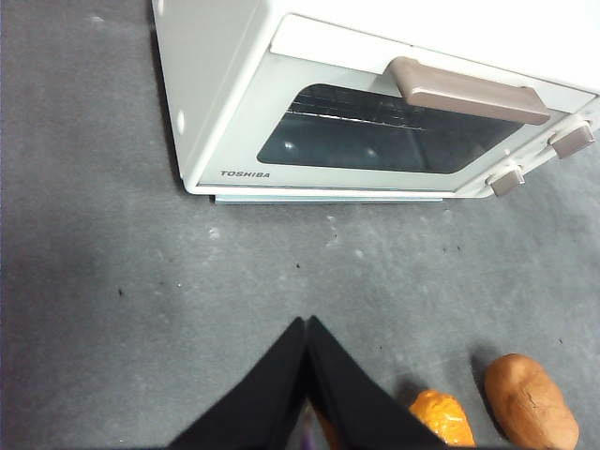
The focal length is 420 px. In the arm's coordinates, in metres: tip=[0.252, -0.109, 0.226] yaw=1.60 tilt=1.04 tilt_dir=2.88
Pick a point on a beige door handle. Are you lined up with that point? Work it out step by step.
Beige door handle: at (426, 86)
Where the gripper would land if lowered vertically: (171, 440)
Error right in the image: about 0.076 m
Error up in the image: about 0.155 m
Image right, in the arm's axes = (cos(yaw), sin(yaw)) = (cos(1.60), sin(1.60)) = (-0.029, 1.000)
Image up, in the arm's axes = (-sin(yaw), cos(yaw)) = (-1.000, -0.029)
Move = error right * image right + error up * image up = 0.076 * (-0.029, 1.000) + 0.155 * (-1.000, -0.029) = (-0.157, 0.072) m
Goal = tip + move = (0.252, -0.109) + (-0.157, 0.072) = (0.095, -0.037) m
Distance to move = sqrt((-0.157)^2 + 0.072^2) = 0.173 m
Lined up (within 0.02 m)? 0.173 >= 0.02, so no
